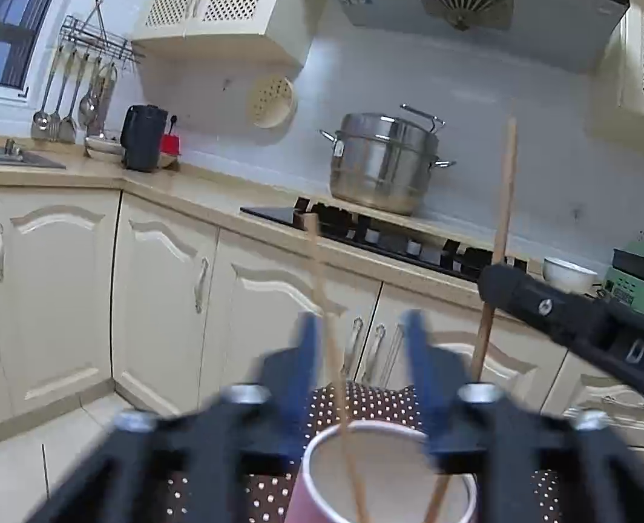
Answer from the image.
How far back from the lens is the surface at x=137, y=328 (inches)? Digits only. 41.1
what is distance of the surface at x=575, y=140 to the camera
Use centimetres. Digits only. 100.0
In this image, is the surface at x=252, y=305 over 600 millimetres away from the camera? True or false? true
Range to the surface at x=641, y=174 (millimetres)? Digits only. 915
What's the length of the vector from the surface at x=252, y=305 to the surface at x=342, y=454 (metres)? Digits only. 0.705
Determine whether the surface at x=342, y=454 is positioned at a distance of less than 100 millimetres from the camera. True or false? false
